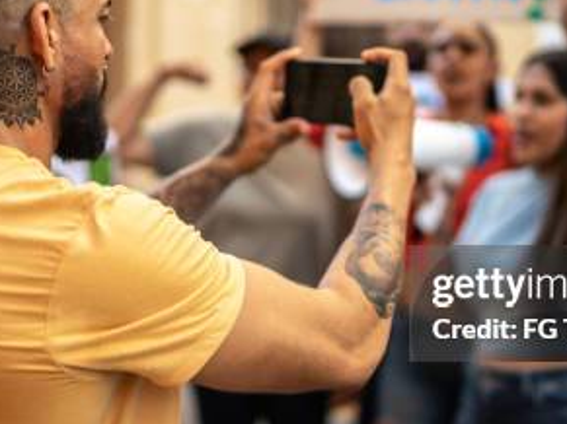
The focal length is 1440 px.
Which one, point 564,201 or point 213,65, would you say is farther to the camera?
point 213,65

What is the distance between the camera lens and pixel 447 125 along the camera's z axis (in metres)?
3.07

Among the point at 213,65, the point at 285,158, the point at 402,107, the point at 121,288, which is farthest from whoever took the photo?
the point at 213,65

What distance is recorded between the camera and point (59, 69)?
159 cm

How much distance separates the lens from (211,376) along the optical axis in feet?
5.13

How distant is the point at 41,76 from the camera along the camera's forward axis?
1591mm

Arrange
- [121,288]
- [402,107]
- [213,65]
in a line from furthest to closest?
[213,65] > [402,107] > [121,288]

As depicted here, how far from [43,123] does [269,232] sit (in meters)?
2.22

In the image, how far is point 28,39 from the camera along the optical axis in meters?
1.57

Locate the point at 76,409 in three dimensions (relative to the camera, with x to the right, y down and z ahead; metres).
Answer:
(-0.22, 0.21, 1.54)

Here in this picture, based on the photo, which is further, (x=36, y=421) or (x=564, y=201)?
(x=564, y=201)

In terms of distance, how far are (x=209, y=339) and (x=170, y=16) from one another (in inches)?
343

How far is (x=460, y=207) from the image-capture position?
349 centimetres

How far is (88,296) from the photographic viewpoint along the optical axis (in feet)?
4.87

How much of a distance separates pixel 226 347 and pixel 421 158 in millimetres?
1481

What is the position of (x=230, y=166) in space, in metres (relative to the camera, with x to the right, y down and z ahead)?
(-0.08, -0.07, 2.14)

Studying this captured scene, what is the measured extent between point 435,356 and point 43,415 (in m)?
0.66

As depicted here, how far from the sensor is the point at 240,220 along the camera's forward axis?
381cm

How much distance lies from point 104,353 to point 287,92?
668 mm

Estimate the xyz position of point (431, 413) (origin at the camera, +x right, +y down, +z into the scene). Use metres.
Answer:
(0.36, 0.48, 3.47)

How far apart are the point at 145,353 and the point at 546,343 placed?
706 mm

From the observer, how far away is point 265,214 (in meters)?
3.83

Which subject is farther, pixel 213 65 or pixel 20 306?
pixel 213 65
